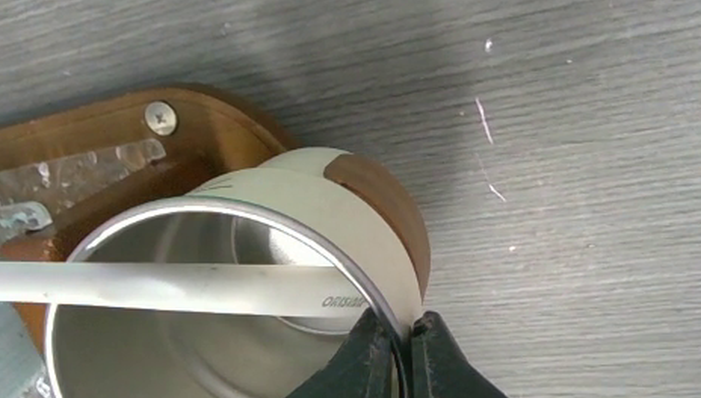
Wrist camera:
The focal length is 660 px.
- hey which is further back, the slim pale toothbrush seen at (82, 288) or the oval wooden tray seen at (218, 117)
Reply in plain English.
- Out of the slim pale toothbrush seen at (82, 288) and the oval wooden tray seen at (218, 117), the one further from the camera is the oval wooden tray.
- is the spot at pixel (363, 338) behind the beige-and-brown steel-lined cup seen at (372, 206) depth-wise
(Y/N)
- N
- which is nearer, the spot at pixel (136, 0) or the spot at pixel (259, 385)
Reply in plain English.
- Between the spot at pixel (136, 0) and the spot at pixel (259, 385), the one more in the foreground is the spot at pixel (259, 385).
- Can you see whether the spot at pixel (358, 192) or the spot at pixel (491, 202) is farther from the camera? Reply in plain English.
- Between the spot at pixel (358, 192) and the spot at pixel (491, 202), the greater distance from the camera belongs to the spot at pixel (491, 202).
